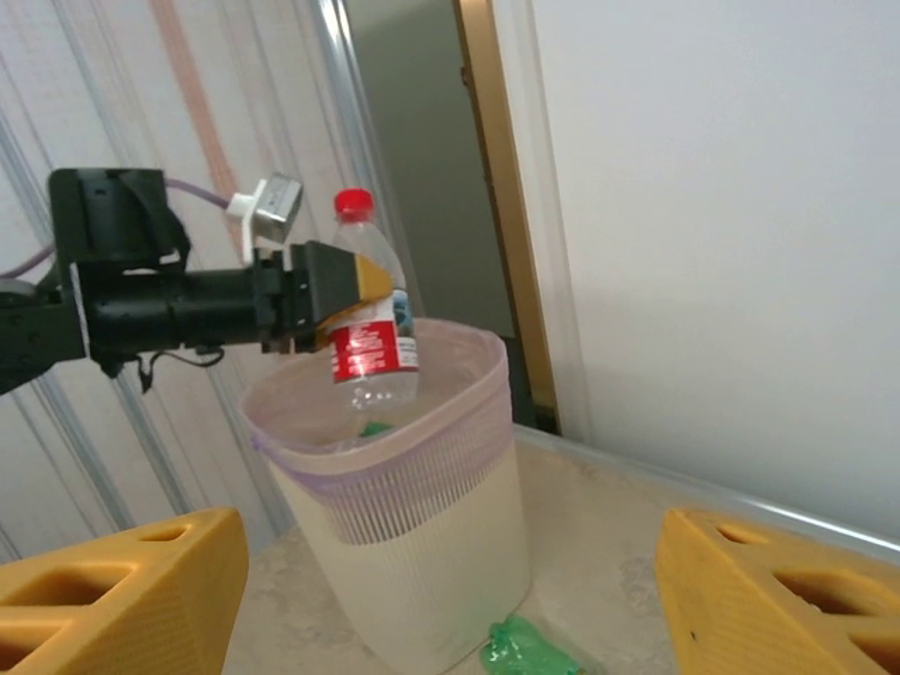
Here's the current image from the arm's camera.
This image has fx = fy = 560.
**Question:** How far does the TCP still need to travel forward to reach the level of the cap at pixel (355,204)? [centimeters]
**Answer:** About 37 centimetres

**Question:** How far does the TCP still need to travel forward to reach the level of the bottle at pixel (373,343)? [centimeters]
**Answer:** About 29 centimetres

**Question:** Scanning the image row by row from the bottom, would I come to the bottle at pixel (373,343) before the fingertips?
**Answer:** No

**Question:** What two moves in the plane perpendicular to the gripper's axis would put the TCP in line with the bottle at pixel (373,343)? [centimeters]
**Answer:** 6 centimetres to the left, then 12 centimetres down

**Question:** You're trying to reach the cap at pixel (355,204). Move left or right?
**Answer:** Left

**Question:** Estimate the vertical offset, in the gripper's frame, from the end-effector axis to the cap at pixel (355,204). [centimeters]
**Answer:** 3 centimetres down

